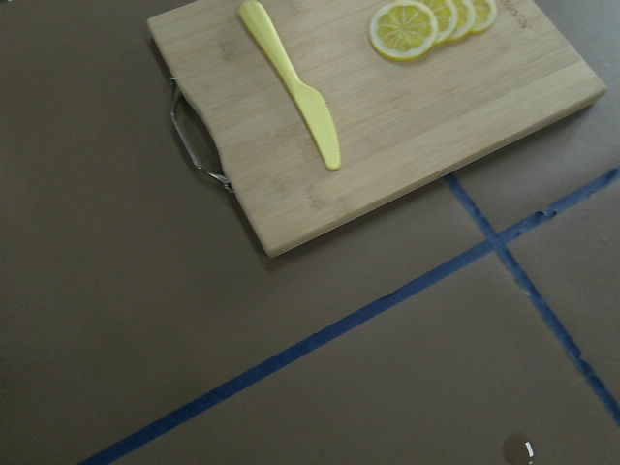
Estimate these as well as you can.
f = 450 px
Is the spot at (83, 288) less than 18 cm out from the lens? -> no
How far does the spot at (419, 48) sit from the spot at (387, 63) in centimeters? Leave out the unit. -> 3.1
Who's closer to the camera, the spot at (419, 48) or the spot at (517, 361)? -> spot at (517, 361)
Distance of the spot at (78, 321) from camera < 20 cm? -> no
What distance is the spot at (33, 243) from the camera at in centimeters? Leave out the unit. -> 34.8
